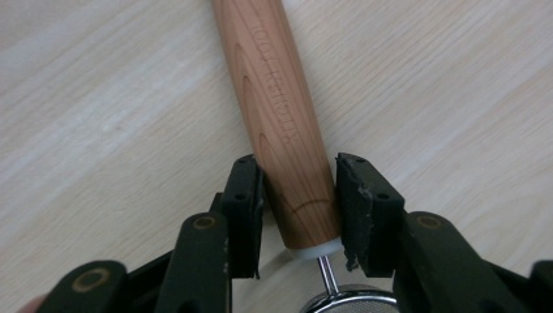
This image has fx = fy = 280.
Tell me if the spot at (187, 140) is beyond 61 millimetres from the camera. Yes
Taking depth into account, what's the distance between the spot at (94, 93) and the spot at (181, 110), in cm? It's about 3.1 centimetres.
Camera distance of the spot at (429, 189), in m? 0.120 metres.
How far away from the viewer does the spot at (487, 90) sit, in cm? It's about 11.8 centimetres away.
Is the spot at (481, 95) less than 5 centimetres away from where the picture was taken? No
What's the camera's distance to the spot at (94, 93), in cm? The depth is 10.0 centimetres.
